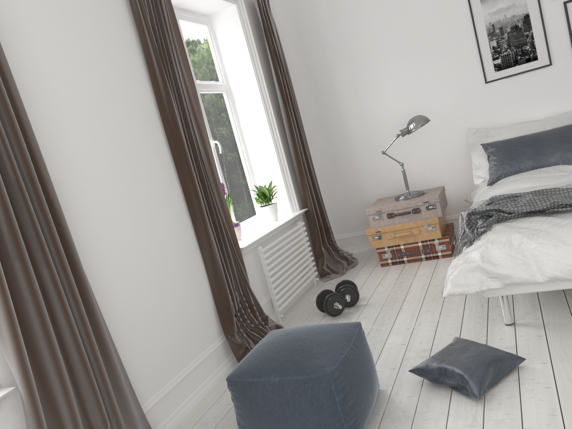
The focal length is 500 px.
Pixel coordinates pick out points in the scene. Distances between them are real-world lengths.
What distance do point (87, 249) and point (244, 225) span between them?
2.11 m

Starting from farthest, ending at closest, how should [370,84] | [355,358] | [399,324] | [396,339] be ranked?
[370,84] → [399,324] → [396,339] → [355,358]

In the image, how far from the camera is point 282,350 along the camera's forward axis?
2.20m

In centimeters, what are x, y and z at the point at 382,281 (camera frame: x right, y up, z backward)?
(81, -56, -414)

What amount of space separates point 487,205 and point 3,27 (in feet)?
9.25

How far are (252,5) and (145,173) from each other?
2522 mm

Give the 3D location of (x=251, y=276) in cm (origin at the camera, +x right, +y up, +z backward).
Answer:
(-26, -46, -369)

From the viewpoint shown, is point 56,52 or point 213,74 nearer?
point 56,52

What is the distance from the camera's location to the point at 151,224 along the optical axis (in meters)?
2.81

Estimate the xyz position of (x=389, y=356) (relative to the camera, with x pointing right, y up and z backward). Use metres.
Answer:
(0.58, -0.80, -2.78)

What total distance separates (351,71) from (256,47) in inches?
40.9

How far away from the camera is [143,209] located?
2.77 meters

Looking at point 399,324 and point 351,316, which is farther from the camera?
point 351,316

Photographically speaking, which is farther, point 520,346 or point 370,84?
point 370,84

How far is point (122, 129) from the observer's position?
8.98 ft

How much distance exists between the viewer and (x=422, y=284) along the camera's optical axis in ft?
12.5

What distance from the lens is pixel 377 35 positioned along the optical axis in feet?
15.7

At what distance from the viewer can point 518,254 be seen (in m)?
2.56

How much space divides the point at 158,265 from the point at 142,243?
0.17 m

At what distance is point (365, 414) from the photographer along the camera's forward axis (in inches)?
82.8

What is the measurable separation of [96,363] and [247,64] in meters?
3.15

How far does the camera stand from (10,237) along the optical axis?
187cm

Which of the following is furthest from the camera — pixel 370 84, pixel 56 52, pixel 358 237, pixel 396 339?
pixel 358 237
